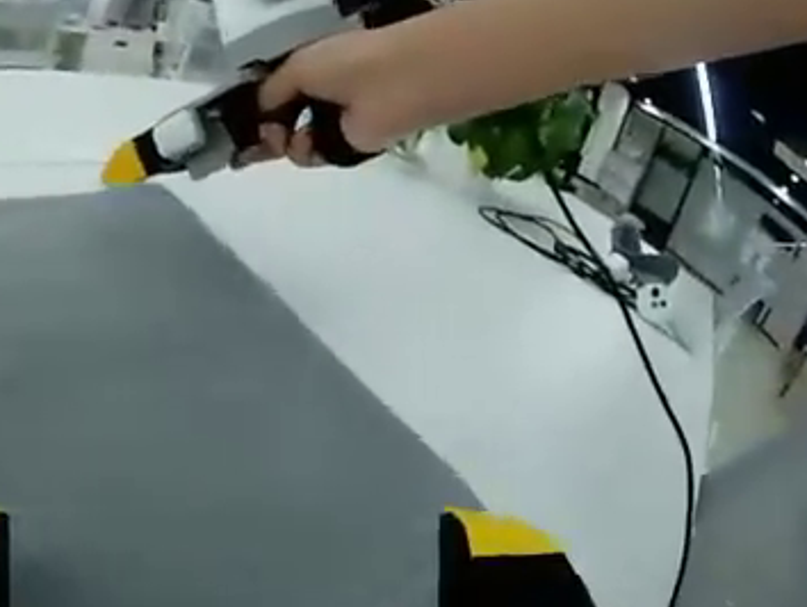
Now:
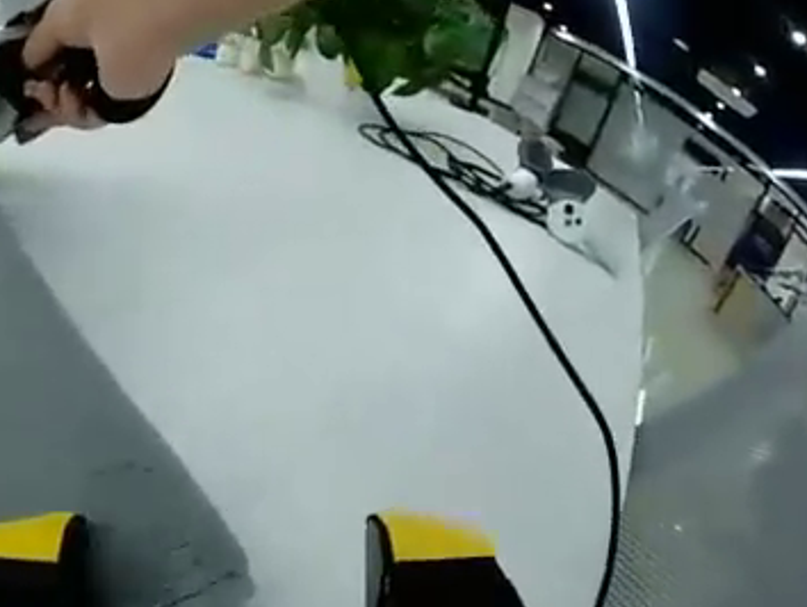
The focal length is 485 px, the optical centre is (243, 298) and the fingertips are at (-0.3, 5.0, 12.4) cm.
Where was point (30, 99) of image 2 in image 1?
[261, 137]
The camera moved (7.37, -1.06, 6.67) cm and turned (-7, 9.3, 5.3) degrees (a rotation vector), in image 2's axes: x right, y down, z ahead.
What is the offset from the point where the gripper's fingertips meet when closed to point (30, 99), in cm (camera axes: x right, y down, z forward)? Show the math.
In image 1: (261, 137)
Lens distortion: too large to triangulate
Depth by eye: about 22.6 cm
Right of the camera: about -11.4 cm
Down from the camera: about -10.7 cm
From the fingertips = (right, down, depth) - fingertips = (-11.4, -10.7, 22.6) - (-0.3, 5.0, 12.4) = (-11.1, -15.7, 10.2) cm
Would the fingertips close on that exact spot? no
